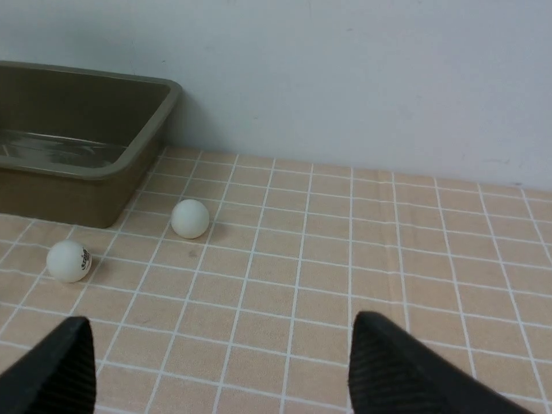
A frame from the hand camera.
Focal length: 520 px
From this vantage point, how far off is the table tennis ball at x=69, y=257? In centimetres, please. Tell me briefly.
Estimated at 47.0 cm.

Judging by the image, how wide do you think the table tennis ball at x=69, y=257 is? In centimetres, please. Tell me briefly.
3.9 cm wide.

